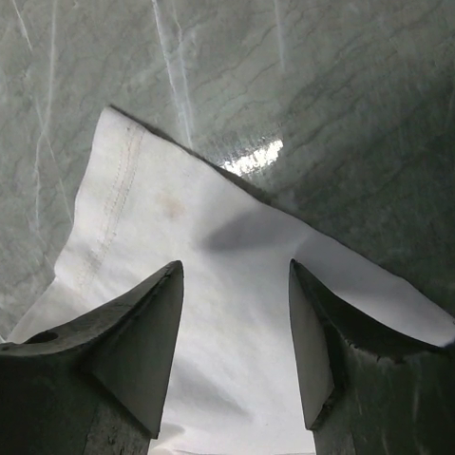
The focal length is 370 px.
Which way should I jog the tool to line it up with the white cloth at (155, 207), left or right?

Left.

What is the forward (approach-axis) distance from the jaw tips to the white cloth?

Approx. 2.8 centimetres.

